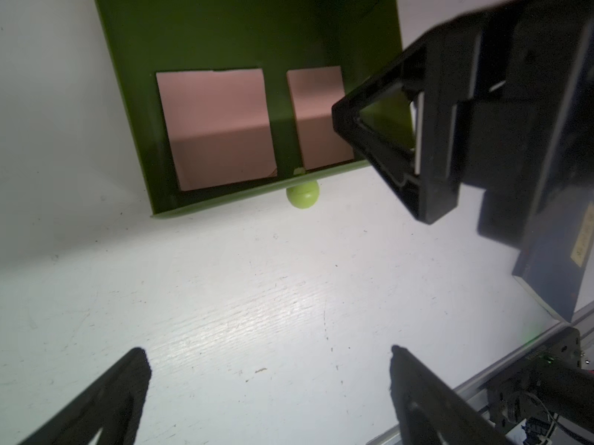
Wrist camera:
The surface at (375, 346) has a depth from the camera of 26.6 cm.
Relative to the camera, the surface at (36, 280) sits at a depth of 14.7 cm.
The surface at (214, 325) is at a depth of 19.6 cm.
From where the picture was taken, the surface at (548, 197) is about 8.3 cm away.
In camera coordinates, the surface at (272, 47) has a depth of 20.1 cm.
